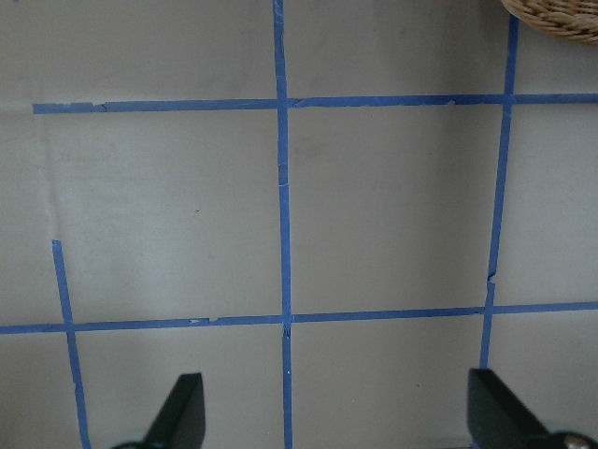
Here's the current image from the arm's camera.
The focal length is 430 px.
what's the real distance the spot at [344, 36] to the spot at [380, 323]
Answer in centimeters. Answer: About 31.4cm
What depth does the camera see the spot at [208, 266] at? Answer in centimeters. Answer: About 47.6cm
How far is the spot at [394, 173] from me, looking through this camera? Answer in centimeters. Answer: About 46.3cm
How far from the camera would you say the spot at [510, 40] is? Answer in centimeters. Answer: About 43.7cm
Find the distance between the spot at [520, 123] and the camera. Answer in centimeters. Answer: About 45.8cm
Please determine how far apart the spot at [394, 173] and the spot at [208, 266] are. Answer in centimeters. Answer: About 22.5cm
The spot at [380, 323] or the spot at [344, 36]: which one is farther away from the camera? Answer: The spot at [380, 323]
